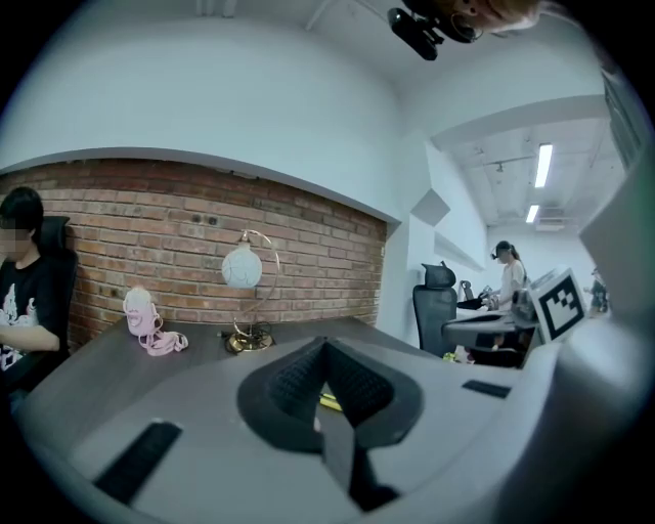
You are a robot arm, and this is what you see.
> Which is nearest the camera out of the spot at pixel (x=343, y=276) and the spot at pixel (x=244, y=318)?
spot at pixel (x=244, y=318)
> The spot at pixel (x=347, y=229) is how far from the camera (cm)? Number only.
91.3
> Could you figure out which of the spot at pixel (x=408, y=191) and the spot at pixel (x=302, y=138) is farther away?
spot at pixel (x=408, y=191)
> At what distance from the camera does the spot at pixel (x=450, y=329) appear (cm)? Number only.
16.7
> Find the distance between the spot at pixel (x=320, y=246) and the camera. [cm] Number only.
82.5
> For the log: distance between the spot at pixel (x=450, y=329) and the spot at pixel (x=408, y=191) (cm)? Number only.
103.6
